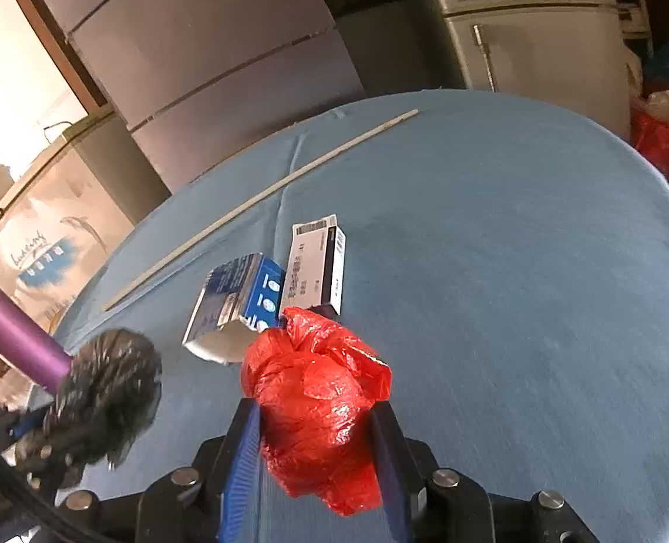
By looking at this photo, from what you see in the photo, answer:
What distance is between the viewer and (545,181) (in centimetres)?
29.8

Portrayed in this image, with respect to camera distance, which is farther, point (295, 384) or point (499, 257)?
point (499, 257)

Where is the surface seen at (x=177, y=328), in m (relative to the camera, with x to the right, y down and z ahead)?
(-0.161, 0.056, 0.341)

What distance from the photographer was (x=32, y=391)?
37.5cm

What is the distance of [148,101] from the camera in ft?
2.35

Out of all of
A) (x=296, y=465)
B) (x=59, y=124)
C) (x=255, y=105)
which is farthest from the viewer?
(x=59, y=124)

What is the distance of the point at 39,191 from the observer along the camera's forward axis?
899 mm

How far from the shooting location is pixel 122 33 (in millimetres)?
590

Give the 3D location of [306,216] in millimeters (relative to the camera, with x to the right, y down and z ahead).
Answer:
(-31, -61, 399)

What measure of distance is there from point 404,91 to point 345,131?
968 millimetres

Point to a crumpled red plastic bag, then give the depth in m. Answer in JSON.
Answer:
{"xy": [312, 411], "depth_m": 0.109}

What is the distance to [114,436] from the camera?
0.16 metres

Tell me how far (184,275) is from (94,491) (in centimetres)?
27.1

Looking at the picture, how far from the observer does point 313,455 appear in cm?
10.5

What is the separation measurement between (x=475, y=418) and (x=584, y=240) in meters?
0.17

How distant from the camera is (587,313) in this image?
0.19 m

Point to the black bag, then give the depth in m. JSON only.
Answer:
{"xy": [104, 392], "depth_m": 0.158}

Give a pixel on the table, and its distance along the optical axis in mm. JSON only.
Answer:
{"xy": [510, 280], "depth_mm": 234}

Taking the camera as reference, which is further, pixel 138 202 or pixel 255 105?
pixel 138 202

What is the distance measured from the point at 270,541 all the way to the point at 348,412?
0.400ft
